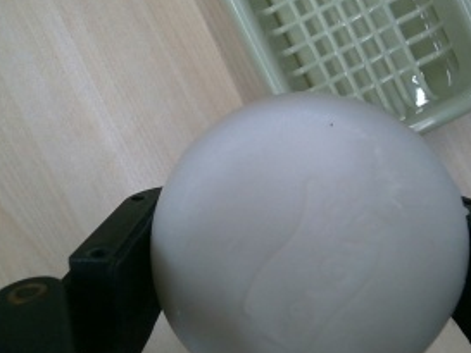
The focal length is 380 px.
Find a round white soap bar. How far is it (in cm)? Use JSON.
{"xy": [309, 238], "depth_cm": 6.6}
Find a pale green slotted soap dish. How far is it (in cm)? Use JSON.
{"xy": [380, 40], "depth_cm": 16.6}
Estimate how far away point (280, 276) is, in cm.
6.7
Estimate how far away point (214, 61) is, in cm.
17.7
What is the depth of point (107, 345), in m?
0.07
